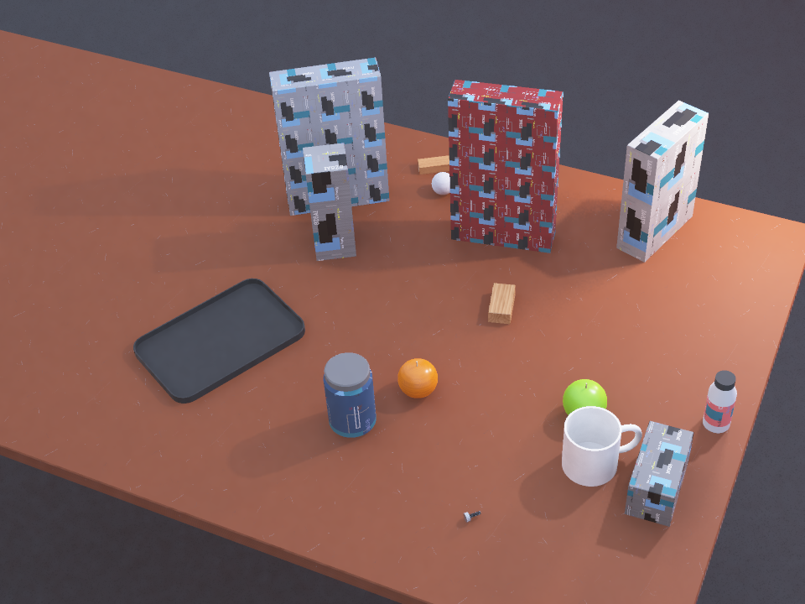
Where along the depth axis is the bottle near (720, 403), counting from the camera (cm)? Format: JSON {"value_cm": 191}
Where along the depth axis is the box near (504, 164), counting from the camera (cm)? Format: JSON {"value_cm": 214}
Where along the depth axis is the block near (501, 303), counting from the camera (cm)? Format: JSON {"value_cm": 215}
Where along the depth axis is pixel (140, 581), counting from the camera (cm)? Format: JSON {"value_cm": 281}
Where along the depth axis is pixel (644, 194), counting from the camera (cm)? Format: JSON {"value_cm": 214}
